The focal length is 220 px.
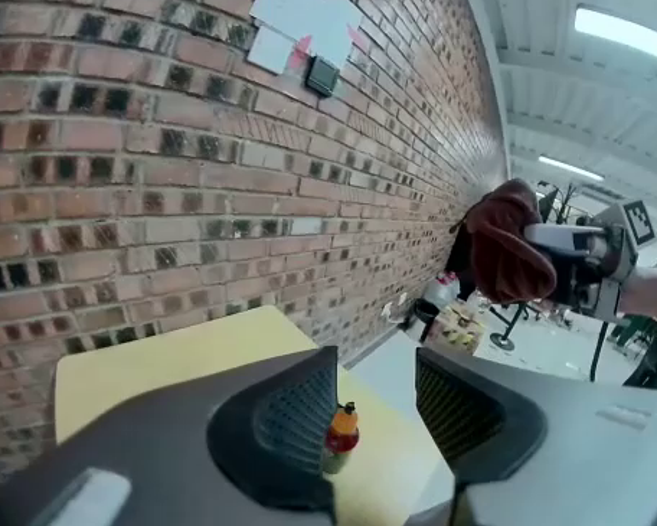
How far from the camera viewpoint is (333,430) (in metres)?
0.259

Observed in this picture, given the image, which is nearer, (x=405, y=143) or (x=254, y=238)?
(x=254, y=238)

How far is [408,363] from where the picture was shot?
1480 mm

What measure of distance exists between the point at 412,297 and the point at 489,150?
193.6cm

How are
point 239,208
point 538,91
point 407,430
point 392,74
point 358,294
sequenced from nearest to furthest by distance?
point 407,430
point 239,208
point 392,74
point 358,294
point 538,91

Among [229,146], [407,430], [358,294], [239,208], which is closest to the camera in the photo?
[407,430]

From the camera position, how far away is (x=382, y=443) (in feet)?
1.133

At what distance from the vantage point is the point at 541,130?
1.746 m

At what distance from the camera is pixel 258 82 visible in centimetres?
39.6

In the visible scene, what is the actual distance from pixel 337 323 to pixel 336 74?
1.008 meters

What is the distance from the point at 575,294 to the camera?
152 millimetres

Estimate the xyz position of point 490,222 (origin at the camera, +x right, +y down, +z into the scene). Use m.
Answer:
(0.172, -0.042, 0.188)

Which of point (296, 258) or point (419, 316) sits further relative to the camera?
point (419, 316)

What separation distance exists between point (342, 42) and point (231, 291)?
30.09 inches

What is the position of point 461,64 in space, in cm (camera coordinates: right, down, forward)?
(72.8, -118.7, 81.3)

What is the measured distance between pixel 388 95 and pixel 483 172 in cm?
211.1

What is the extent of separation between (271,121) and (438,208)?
51.89 inches

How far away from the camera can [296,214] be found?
0.639 metres

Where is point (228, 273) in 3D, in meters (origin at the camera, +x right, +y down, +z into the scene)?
(-0.266, 0.029, 0.575)

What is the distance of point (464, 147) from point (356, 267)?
1311 mm

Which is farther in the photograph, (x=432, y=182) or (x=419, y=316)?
(x=419, y=316)

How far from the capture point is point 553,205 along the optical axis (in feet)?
4.348

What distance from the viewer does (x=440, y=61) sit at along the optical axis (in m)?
0.698
